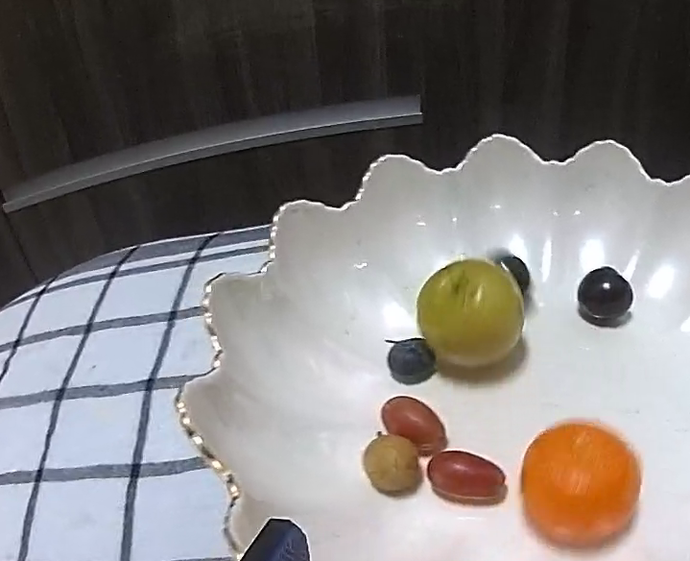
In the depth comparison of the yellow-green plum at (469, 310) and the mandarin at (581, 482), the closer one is the mandarin.
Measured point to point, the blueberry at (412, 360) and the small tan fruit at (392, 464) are 6.0 centimeters apart.
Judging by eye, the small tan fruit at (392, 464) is 21.7 centimeters from the camera.
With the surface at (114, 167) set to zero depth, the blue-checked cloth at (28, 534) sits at -48.5 centimeters.
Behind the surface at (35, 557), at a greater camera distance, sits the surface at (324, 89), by 45.7 centimeters.
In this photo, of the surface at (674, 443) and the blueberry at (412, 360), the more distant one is the blueberry at (412, 360).
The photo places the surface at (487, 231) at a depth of 31.4 centimeters.
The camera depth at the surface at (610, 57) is 66.0 centimeters.
